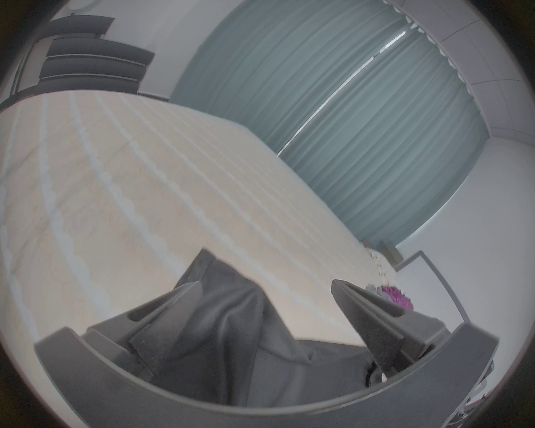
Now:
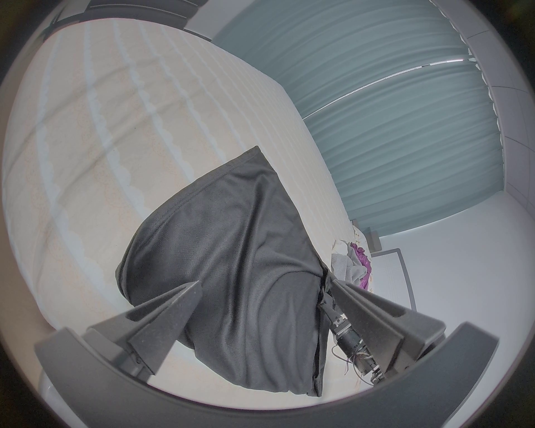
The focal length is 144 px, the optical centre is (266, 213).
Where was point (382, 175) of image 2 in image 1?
[378, 183]
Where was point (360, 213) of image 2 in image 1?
[369, 230]
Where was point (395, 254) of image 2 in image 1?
[420, 258]
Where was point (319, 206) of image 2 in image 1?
[333, 265]
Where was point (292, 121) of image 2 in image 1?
[267, 161]
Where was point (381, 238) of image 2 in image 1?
[398, 246]
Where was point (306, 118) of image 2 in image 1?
[281, 152]
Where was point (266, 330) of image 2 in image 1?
out of view
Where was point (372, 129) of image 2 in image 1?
[352, 139]
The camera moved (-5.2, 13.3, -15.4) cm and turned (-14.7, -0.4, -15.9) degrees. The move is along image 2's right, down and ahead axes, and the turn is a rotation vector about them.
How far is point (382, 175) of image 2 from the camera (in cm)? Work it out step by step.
In image 1: (378, 183)
Lens distortion: too large to triangulate
Depth ~ 124.9 cm
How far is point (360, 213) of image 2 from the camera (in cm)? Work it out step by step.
In image 1: (369, 230)
Lens distortion: too large to triangulate
Depth ~ 157.4 cm
